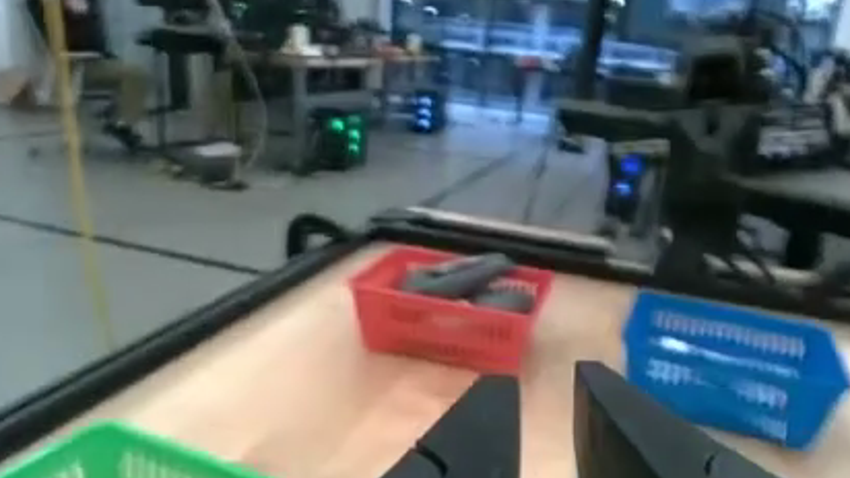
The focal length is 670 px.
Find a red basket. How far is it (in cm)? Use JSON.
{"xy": [452, 332], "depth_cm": 51.8}
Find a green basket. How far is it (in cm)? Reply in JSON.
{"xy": [112, 470], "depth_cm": 31.1}
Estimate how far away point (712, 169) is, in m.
0.515
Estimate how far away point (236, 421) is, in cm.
43.5
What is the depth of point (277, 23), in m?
4.347
